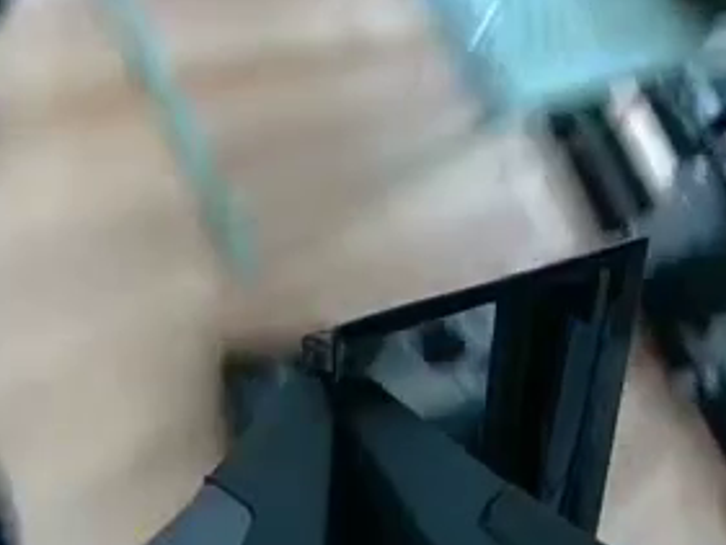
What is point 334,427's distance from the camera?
0.294 ft

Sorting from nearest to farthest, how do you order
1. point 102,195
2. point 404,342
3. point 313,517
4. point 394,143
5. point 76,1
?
point 313,517 < point 404,342 < point 102,195 < point 76,1 < point 394,143

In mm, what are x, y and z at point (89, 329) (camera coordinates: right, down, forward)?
(-105, 22, 311)

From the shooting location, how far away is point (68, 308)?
0.308 m

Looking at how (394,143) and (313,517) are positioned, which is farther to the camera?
(394,143)

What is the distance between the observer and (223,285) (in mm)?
366

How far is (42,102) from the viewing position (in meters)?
0.334

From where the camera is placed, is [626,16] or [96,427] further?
[626,16]

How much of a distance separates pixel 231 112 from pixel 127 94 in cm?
5.8

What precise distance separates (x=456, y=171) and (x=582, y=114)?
165 millimetres

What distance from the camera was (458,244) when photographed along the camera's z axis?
0.505 metres

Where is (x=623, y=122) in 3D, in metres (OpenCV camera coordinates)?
(0.205, -0.119, 0.694)

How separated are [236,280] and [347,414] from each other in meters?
0.286

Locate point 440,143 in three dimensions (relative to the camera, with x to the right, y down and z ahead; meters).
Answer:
(0.047, -0.080, 0.532)

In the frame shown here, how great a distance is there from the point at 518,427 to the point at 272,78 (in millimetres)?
339

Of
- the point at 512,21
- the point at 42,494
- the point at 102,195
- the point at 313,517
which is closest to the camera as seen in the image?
the point at 313,517

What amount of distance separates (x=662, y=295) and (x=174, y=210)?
1.290 ft

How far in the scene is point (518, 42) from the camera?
0.974 ft

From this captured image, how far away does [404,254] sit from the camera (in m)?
0.466

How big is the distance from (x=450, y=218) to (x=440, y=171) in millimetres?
31

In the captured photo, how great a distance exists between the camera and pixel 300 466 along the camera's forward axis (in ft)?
0.254

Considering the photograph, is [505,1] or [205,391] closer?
[505,1]

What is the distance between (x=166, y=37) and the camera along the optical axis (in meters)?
0.398
